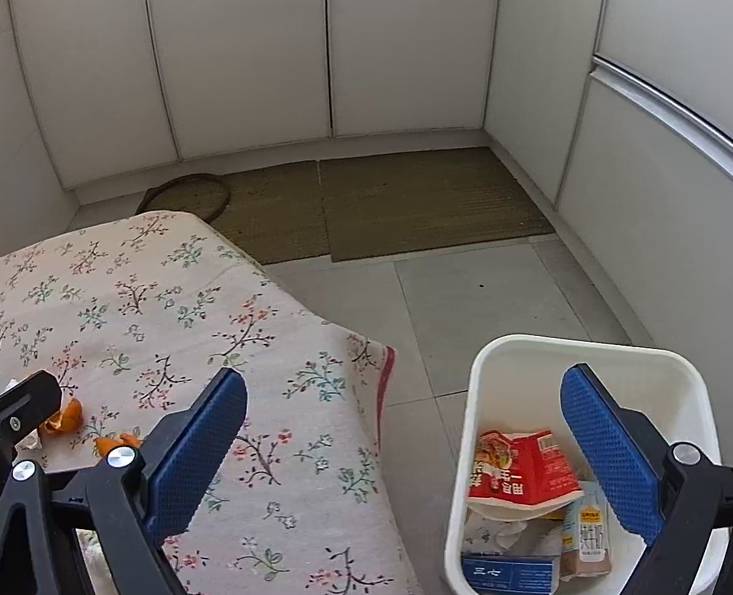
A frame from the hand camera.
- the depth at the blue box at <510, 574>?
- 31.9 centimeters
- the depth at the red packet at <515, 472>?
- 37.8 centimeters
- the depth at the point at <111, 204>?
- 94.7 centimeters
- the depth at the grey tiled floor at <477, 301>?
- 68.3 centimeters
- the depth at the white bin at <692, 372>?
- 26.5 centimeters
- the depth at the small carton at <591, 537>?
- 32.8 centimeters
